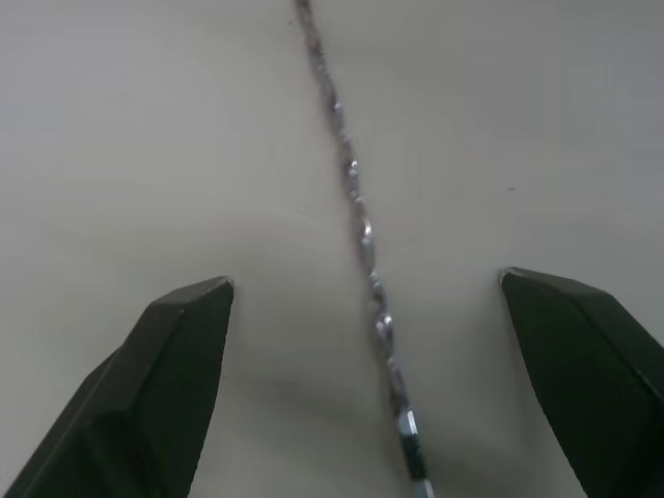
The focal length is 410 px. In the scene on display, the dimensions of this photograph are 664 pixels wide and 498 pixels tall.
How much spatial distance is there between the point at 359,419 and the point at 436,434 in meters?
0.018

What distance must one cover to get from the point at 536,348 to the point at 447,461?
0.110 feet

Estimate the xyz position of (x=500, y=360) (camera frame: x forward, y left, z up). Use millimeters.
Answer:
(97, -40, -27)

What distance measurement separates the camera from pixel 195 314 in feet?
0.251

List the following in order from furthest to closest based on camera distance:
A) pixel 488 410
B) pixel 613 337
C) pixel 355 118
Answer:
pixel 355 118 > pixel 488 410 > pixel 613 337

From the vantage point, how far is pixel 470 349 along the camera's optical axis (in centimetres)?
9.9

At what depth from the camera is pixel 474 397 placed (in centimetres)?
9.5

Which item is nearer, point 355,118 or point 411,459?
point 411,459

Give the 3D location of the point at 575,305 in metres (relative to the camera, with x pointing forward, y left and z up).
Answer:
(0.071, -0.043, -0.010)

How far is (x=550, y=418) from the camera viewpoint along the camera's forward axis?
0.079m

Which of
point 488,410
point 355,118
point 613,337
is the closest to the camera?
point 613,337

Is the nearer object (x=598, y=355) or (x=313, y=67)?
(x=598, y=355)

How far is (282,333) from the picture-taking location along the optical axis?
108 mm

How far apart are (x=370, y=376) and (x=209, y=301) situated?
1.72 inches

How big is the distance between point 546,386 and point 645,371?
24mm

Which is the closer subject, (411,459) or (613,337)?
(613,337)

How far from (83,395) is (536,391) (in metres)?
0.086

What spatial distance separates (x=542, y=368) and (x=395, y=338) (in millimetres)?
34

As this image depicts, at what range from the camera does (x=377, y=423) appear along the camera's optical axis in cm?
9.7

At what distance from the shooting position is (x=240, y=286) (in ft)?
0.373

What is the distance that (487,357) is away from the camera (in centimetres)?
9.8

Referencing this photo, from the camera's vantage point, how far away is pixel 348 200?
11.6 cm

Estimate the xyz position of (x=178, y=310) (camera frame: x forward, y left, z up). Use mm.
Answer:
(72, 27, -11)
